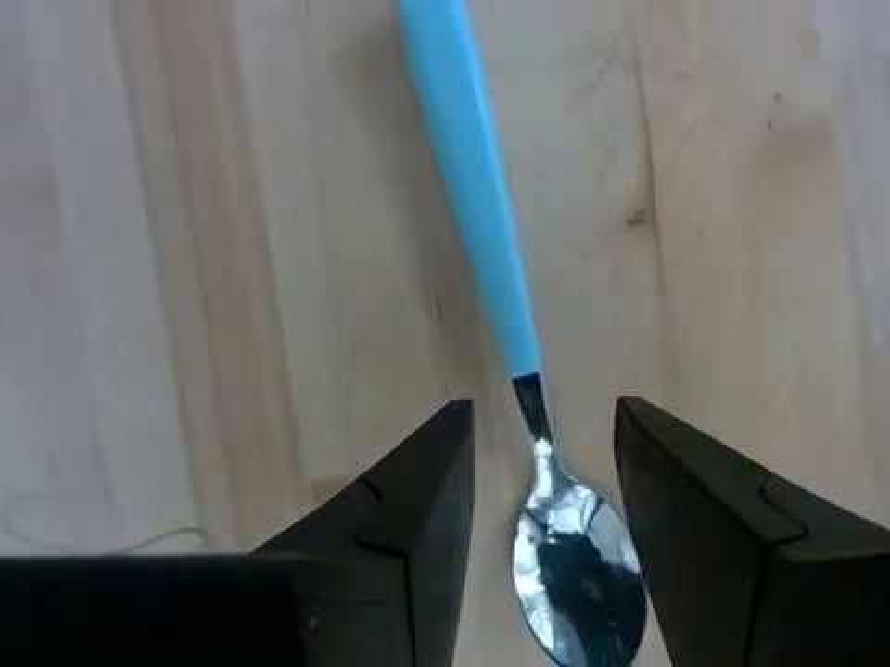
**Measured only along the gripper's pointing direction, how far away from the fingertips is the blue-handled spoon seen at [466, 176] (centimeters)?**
Still 4.1 centimeters.

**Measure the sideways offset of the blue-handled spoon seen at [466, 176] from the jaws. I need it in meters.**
Roughly 0.018 meters to the left for the blue-handled spoon seen at [466, 176].

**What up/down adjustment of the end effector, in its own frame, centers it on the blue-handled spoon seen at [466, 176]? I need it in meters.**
The up/down move of the end effector in its own frame that lines it up with the blue-handled spoon seen at [466, 176] is 0.041 meters up.

